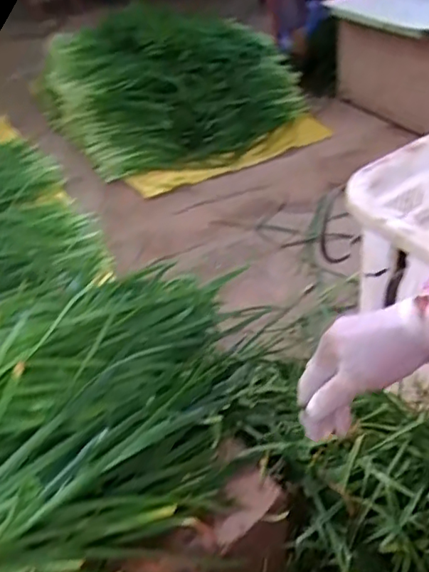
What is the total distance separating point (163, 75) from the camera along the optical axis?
4.300 feet

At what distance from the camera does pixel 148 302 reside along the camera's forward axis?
0.62 m

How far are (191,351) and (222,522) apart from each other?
0.19 meters

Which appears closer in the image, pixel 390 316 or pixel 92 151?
pixel 390 316

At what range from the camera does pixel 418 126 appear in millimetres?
1523

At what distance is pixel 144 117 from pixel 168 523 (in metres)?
1.01

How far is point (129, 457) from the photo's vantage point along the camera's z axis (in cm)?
53.5

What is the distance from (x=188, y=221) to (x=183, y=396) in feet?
2.39

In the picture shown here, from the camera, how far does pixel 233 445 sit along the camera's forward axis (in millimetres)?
577

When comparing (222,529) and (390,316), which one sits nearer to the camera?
(390,316)

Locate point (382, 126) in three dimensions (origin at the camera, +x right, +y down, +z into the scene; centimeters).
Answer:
(45.4, -43.2, 146.5)

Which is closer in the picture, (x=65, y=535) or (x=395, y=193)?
(x=65, y=535)

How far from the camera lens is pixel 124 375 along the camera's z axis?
1.963 ft

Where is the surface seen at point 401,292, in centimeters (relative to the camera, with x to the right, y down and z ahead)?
(23.2, 0.8, 68.1)

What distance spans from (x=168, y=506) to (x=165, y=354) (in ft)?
0.53

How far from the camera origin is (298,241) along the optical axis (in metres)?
1.12

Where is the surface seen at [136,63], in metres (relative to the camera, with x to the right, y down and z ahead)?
(-0.187, -0.536, 1.316)

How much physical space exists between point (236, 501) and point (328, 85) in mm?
1347

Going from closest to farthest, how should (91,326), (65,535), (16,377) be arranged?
1. (65,535)
2. (16,377)
3. (91,326)

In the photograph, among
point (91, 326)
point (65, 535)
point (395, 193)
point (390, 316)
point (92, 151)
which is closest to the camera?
point (390, 316)

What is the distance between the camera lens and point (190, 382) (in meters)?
0.61

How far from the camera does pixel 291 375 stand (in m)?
0.86

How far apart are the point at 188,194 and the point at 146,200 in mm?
100
